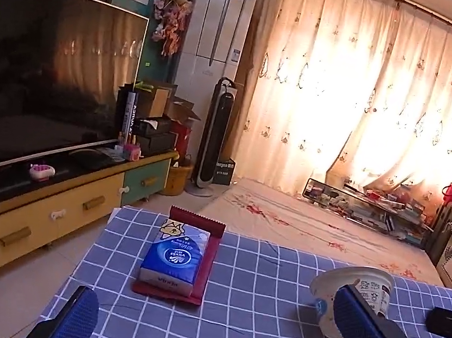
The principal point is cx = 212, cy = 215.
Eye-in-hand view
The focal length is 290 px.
### Assuming the axes x right, y down, z forward, what is the location of the blue tissue pack in centimeters relative to the camera?
(-3.9, 5.0, 27.7)

